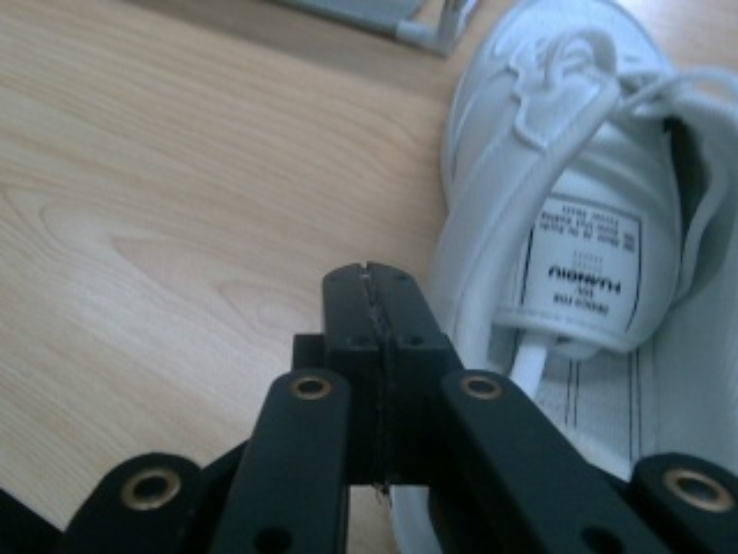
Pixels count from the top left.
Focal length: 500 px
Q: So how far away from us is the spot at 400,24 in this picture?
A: 12.1 in
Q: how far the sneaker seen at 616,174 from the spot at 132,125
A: 9.1 in
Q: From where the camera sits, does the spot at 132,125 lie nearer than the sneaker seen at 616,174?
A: no
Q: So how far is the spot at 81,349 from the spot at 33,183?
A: 4.0 in
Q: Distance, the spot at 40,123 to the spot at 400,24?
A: 8.5 in
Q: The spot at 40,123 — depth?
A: 10.0 in
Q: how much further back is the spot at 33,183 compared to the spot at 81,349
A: 1.7 in
